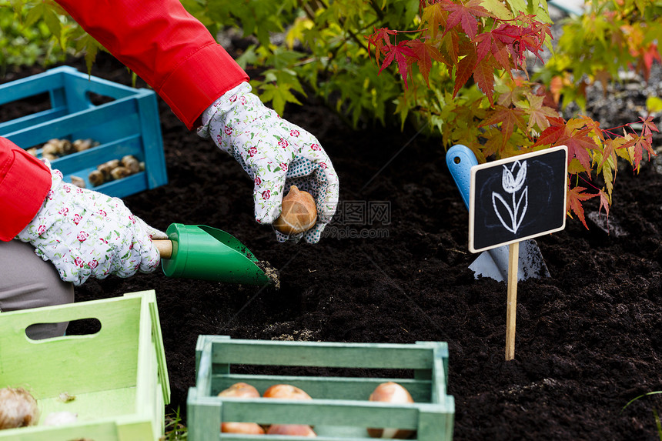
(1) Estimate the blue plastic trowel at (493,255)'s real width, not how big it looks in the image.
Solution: For the blue plastic trowel at (493,255), the width is 8.6 centimetres.
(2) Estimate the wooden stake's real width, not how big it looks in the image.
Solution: For the wooden stake, the width is 1.0 centimetres.
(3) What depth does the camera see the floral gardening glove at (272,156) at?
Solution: The scene depth at the floral gardening glove at (272,156) is 105.1 centimetres.
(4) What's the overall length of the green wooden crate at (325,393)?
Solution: The overall length of the green wooden crate at (325,393) works out to 23.9 centimetres.
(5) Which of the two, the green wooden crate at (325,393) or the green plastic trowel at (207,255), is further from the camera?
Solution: Of the pair the green wooden crate at (325,393) and the green plastic trowel at (207,255), the one farther out is the green plastic trowel.
